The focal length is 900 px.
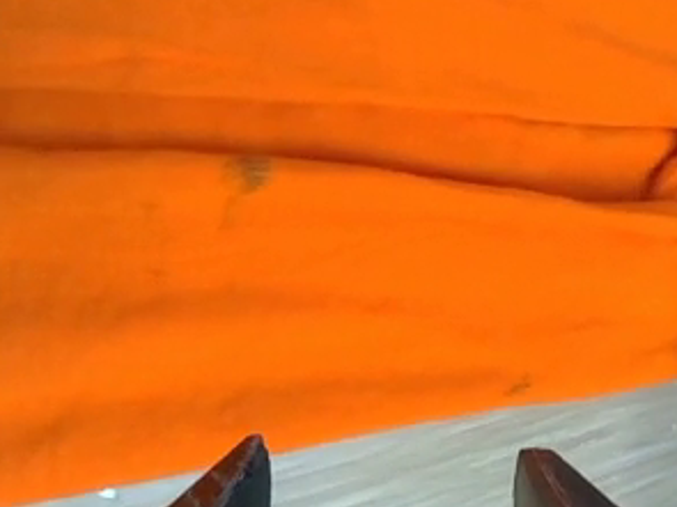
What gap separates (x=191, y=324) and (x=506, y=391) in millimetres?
127

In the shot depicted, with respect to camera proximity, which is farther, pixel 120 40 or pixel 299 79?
pixel 299 79

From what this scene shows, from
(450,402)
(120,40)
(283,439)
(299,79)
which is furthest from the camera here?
(450,402)

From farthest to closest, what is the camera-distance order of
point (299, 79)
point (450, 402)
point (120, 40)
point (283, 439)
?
point (450, 402)
point (283, 439)
point (299, 79)
point (120, 40)

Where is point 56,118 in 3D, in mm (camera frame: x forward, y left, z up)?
(228, 68, 32)

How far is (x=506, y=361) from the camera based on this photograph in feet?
1.060

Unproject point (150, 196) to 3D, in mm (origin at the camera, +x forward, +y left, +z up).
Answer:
(244, 49, 15)

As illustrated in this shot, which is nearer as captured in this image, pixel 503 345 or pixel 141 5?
pixel 141 5

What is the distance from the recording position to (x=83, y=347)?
24.4 cm

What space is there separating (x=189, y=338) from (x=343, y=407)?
0.060 meters

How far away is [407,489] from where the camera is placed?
320 mm

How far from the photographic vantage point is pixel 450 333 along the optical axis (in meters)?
0.307

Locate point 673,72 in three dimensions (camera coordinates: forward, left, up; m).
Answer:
(0.332, -0.125, 0.067)

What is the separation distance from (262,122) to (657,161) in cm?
16.8

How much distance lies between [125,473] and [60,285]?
0.059m

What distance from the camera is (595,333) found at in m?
0.345

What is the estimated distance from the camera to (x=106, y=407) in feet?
0.821

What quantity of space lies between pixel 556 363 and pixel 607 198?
0.066 m

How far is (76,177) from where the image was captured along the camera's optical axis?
0.233 metres

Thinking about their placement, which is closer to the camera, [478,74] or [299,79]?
[299,79]

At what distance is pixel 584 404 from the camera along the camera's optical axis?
14.32 inches

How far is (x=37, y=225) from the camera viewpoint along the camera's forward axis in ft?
0.757
